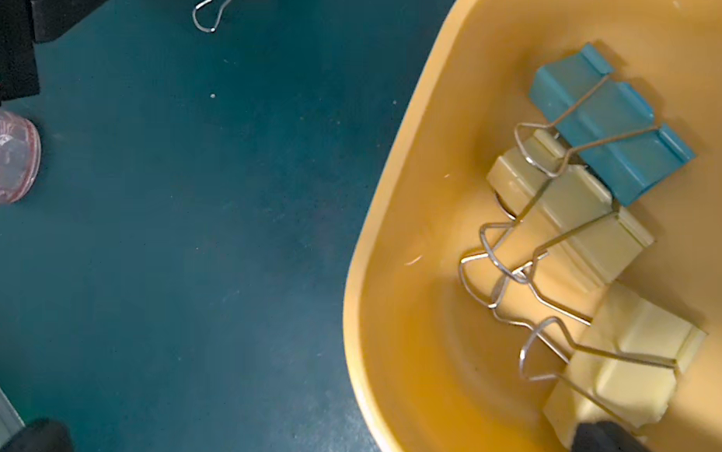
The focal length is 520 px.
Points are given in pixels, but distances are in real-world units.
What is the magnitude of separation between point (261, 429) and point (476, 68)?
0.18m

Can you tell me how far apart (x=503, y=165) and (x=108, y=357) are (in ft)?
0.77

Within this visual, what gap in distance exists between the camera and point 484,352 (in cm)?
21.4

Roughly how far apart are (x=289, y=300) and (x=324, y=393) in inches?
1.60

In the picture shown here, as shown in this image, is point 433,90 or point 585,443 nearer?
point 585,443

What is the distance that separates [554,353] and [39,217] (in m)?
0.31

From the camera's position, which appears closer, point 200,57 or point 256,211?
point 256,211

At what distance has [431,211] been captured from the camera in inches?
7.51

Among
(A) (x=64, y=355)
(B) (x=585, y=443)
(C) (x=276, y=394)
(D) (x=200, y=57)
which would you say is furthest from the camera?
(A) (x=64, y=355)

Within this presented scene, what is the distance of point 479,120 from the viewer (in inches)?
7.71

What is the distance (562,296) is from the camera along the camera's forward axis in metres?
0.21

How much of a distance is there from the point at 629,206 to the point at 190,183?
0.20 meters

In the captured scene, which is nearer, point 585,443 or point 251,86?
point 585,443

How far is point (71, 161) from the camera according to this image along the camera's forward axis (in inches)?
12.41

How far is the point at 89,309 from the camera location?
29.9 centimetres

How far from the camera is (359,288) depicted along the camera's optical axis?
0.17m

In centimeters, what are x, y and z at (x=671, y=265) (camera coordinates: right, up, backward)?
(10.5, -1.1, -19.5)

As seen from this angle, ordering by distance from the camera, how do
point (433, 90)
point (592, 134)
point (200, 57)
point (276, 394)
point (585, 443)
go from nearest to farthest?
1. point (585, 443)
2. point (433, 90)
3. point (592, 134)
4. point (276, 394)
5. point (200, 57)

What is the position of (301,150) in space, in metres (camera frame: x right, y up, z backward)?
(-0.030, 0.035, -0.253)

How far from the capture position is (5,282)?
33.1 centimetres

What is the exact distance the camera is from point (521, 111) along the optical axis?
0.21 m

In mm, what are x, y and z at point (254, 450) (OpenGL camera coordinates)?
(-51, -96, -253)

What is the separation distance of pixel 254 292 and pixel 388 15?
0.14 metres
